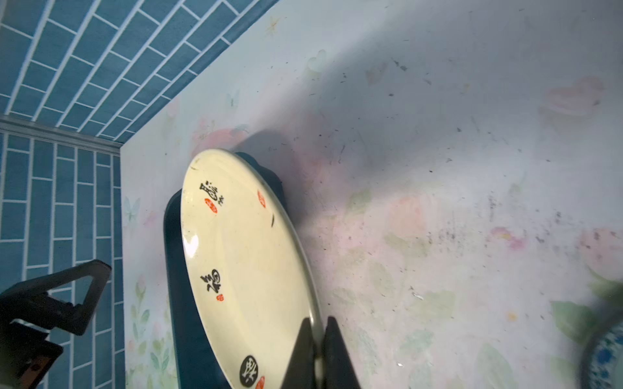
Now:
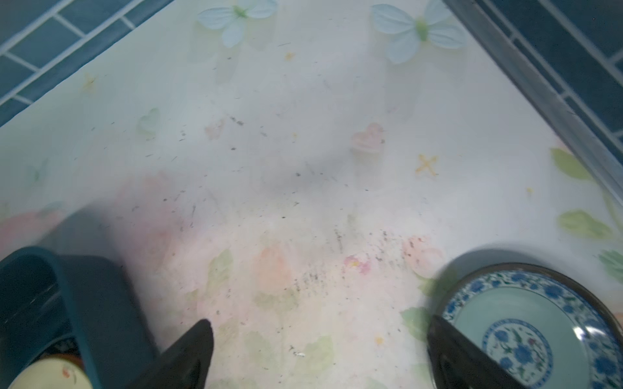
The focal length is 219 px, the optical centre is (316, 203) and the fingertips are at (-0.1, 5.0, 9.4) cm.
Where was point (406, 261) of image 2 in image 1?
[580, 252]
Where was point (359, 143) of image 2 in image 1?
[556, 102]
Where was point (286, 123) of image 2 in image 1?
[458, 71]
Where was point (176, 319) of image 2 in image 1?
[315, 232]
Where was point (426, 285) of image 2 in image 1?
[603, 286]
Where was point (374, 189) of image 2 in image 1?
[560, 161]
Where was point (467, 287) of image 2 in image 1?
out of view
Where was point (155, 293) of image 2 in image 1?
[302, 209]
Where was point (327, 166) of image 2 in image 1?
[500, 125]
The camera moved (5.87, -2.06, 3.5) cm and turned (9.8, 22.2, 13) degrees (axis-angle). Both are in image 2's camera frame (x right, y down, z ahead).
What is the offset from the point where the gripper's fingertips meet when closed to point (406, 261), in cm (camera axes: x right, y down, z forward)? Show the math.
Match in image 1: (580, 252)
Lens distortion: small
Without the rotation = (580, 252) rotated by (-9.8, -22.2, -13) degrees = (443, 235)
Disparity in x = 443 − 406 = 37 px
Pixels from centre = 443 − 316 = 127 px
Depth = (focal length × move right − pixels from centre × move ahead) / disparity = (219 × 5.87 − 127 × 3.5) / 37 = (1285.53 − 444.5) / 37 = 841.03 / 37 = 22.7 cm
Right of the camera ≈ 9.2 cm
Down from the camera ≈ 5.7 cm
Offset = (right, down, depth) − fingertips = (9.2, 5.7, 22.7) − (-0.1, 5.0, 9.4) = (9.3, 0.7, 13.3) cm
Would the fingertips close on that exact spot? no
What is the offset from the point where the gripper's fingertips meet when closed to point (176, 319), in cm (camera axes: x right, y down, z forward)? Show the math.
Match in image 1: (315, 232)
Lens distortion: small
Without the rotation = (315, 232) rotated by (-9.8, -22.2, -13) degrees = (236, 285)
Disparity in x = 236 − 176 = 60 px
Pixels from centre = 236 − 316 = -80 px
Depth = (focal length × move right − pixels from centre × move ahead) / disparity = (219 × 5.87 − (-80) × 3.5) / 60 = (1285.53 − (-280)) / 60 = 1565.53 / 60 = 26.1 cm
Right of the camera ≈ -16.8 cm
Down from the camera ≈ 13.0 cm
Offset = (right, down, depth) − fingertips = (-16.8, 13.0, 26.1) − (-0.1, 5.0, 9.4) = (-16.7, 8.0, 16.7) cm
Would the fingertips close on that exact spot? no
